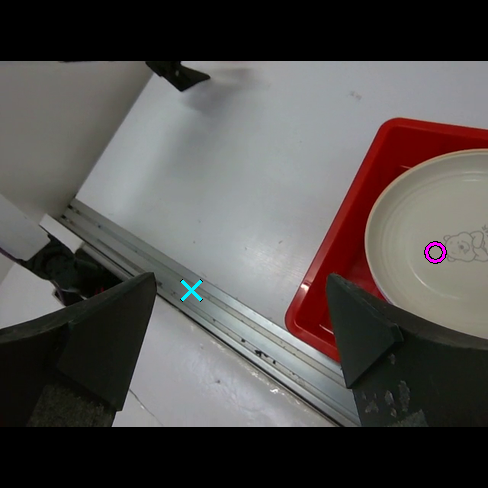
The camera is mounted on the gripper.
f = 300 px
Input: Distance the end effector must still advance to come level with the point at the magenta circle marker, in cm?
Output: 11.6
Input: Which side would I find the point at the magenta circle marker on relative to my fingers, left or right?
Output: right
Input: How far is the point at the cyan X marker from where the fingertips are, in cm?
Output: 36.6
